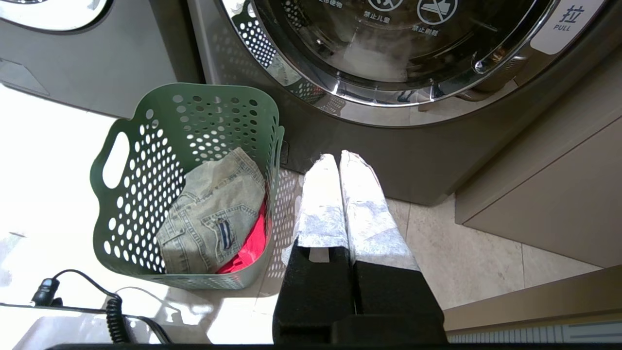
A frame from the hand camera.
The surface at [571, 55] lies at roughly 17.5 inches from the camera.
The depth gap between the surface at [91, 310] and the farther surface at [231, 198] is 8.7 inches.
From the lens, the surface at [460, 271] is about 32.5 inches away.
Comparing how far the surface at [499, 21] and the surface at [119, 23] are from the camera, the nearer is the surface at [499, 21].
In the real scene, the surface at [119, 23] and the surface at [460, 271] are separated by 38.3 inches, point to point.
